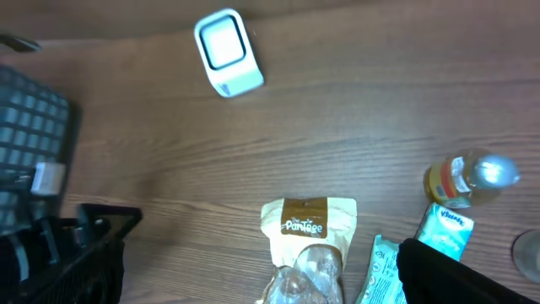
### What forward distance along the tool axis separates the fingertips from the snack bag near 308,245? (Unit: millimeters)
approx. 237 millimetres

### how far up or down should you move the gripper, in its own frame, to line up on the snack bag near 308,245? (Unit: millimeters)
down 222 millimetres

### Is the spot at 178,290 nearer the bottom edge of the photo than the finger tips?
yep

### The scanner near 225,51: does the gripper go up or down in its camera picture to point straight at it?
up

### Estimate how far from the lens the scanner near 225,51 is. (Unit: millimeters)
approx. 468 millimetres

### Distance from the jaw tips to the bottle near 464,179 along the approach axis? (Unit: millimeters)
approx. 168 millimetres

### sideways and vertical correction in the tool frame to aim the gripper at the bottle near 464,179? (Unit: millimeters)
right 199 millimetres; down 69 millimetres

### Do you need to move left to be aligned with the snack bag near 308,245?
nope

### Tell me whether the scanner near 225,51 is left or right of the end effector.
left

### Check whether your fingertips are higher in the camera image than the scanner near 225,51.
nope

